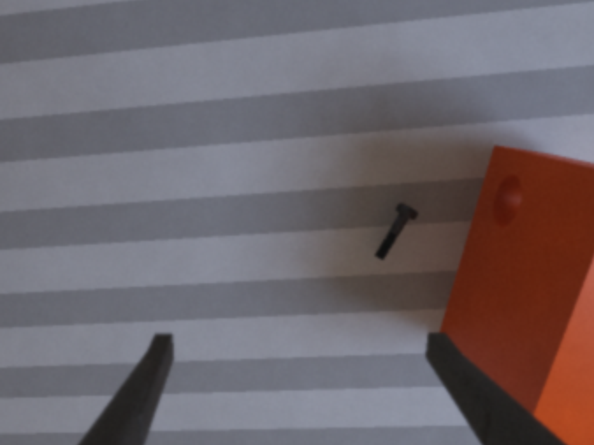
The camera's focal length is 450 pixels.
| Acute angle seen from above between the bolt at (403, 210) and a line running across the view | 63 deg |
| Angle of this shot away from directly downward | 15 deg |
